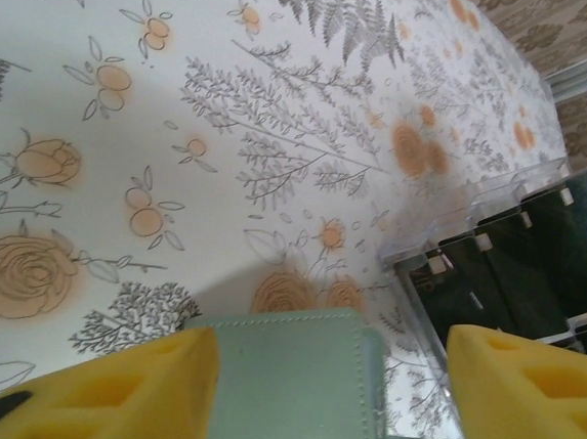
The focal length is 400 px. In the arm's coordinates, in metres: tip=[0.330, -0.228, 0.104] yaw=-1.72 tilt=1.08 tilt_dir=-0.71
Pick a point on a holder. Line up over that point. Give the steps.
Holder: at (288, 377)
Spot straight below the gripper: (170, 352)
Error right in the picture ≈ 0.025 m
Error up in the picture ≈ -0.009 m
Picture right, in the arm's axes = (cos(yaw), sin(yaw)) = (cos(-1.72), sin(-1.72)) = (-0.149, -0.989)
Picture up, in the arm's axes = (-sin(yaw), cos(yaw)) = (0.989, -0.149)
Move = error right × picture right + error up × picture up = 0.025 × (-0.149, -0.989) + (-0.009) × (0.989, -0.149) = (-0.013, -0.023) m
Goal = tip + move = (0.330, -0.228) + (-0.013, -0.023) = (0.317, -0.251) m
Length of the move = √((-0.013)² + (-0.023)²) = 0.026 m
Already lined up (within 0.02 m)? 0.026 ≥ 0.02, so no
